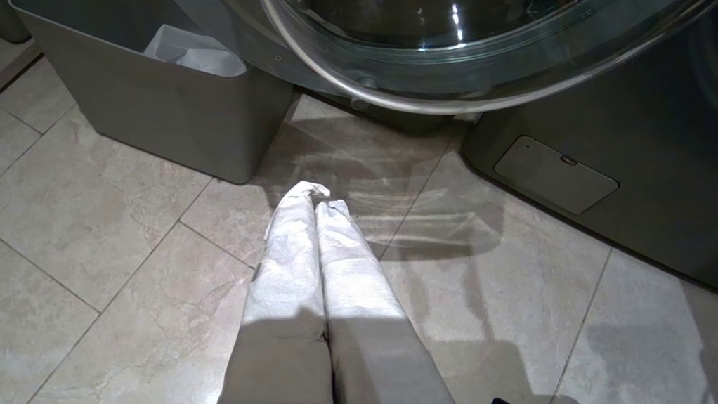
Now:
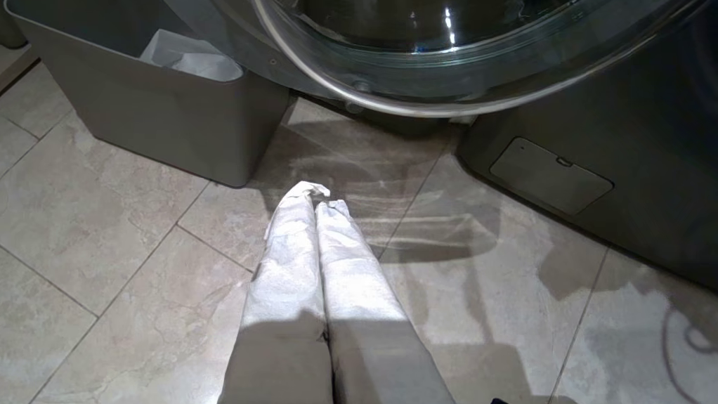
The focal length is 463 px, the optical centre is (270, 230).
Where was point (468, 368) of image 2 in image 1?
[470, 366]
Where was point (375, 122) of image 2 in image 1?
[378, 119]
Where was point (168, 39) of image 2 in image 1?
[172, 35]
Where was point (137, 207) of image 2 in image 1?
[139, 203]
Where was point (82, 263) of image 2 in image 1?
[84, 259]
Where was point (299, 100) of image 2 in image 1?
[303, 97]
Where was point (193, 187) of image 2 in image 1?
[196, 184]
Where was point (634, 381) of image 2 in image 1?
[637, 381]
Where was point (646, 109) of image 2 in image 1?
[653, 107]
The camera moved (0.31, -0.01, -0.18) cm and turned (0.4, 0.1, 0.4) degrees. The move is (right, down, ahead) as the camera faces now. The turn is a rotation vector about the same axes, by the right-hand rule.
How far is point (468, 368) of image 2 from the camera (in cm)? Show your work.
Same point in image 1: (470, 366)
Lens distortion: small
With the camera's turn undone = (470, 366) rotated by (-0.4, -0.1, -0.4) degrees = (470, 368)
Disparity in x = 470 - 468 = 2 px, too small to triangulate
Estimated depth ~ 76.5 cm
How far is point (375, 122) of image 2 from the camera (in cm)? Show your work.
Same point in image 1: (378, 119)
Lens distortion: small
With the camera's turn undone = (378, 119) rotated by (-0.4, -0.1, -0.4) degrees = (376, 122)
Disparity in x = 376 - 375 = 1 px, too small to triangulate
Estimated depth ~ 93.9 cm
